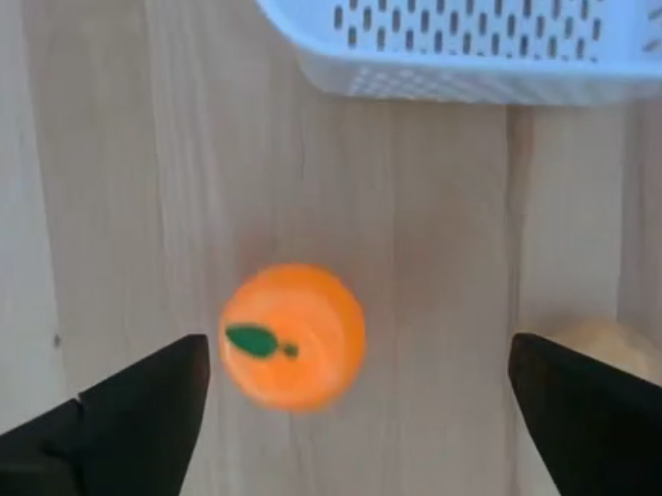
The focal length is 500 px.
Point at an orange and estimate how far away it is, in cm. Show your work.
Position in the image: (293, 337)
Edge pixels: (219, 336), (365, 336)
Size in the image = 365 − 219 = 146 px
Physical size ≈ 5.0 cm
Distance from the camera = focal length × physical size ÷ size in the image = 500 × 5.0 ÷ 146 = 17.1 cm
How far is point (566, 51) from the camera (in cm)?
19.3
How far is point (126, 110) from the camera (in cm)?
19.6
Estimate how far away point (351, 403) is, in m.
0.213
